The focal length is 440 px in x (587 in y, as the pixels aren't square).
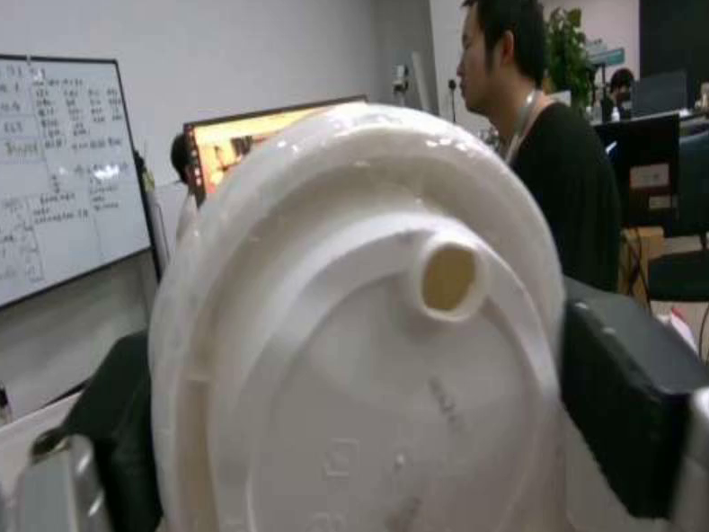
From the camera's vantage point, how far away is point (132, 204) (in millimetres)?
2636

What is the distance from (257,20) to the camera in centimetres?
388.3

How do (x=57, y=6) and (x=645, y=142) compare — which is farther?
(x=57, y=6)

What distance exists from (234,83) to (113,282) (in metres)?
1.60

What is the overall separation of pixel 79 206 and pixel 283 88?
2320mm

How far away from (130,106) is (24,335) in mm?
1203

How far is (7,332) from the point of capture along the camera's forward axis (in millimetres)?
2143

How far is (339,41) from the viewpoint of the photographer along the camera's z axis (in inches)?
207.63

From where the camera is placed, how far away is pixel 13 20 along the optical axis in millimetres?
2094

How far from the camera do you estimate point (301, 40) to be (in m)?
4.52

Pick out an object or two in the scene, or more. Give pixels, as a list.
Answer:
- white lid (364,349)

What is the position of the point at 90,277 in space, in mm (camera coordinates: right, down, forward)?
(-1620, 52, 2567)

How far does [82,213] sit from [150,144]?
0.66 meters

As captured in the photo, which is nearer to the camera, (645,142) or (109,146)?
(645,142)

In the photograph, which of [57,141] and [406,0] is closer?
[57,141]

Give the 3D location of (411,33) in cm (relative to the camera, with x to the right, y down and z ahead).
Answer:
(74.0, -230.9, 583.2)

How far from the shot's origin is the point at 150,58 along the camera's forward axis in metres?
2.85

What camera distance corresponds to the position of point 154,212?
109.90 inches
